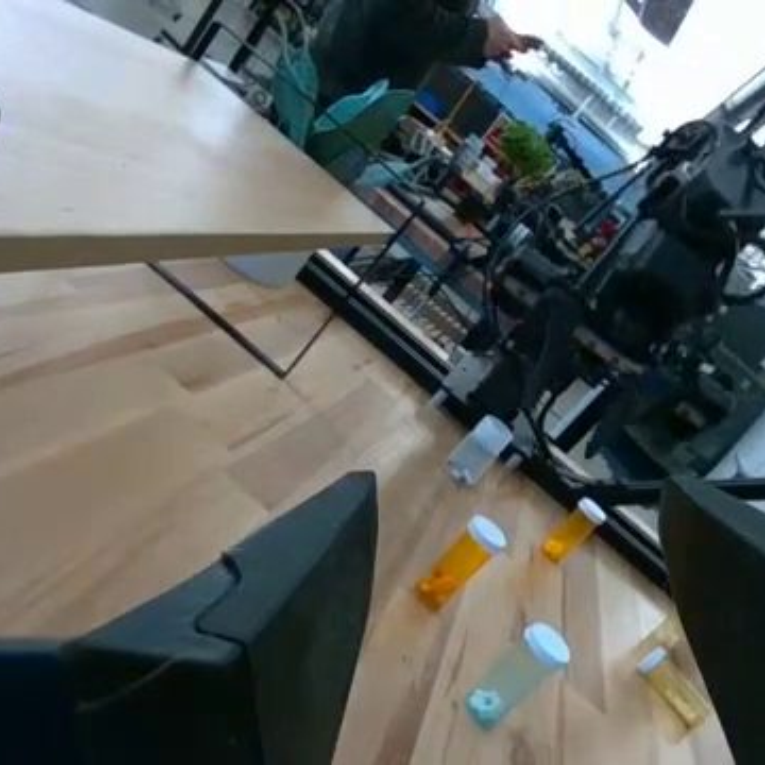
### In a left-right mirrored copy of this photo, which side shows the white cap at pixel column 547, row 647, right or left?
left

### Where would you grab the white cap at pixel column 547, row 647, its left or right side, to pull it in toward the middle of the image?
left

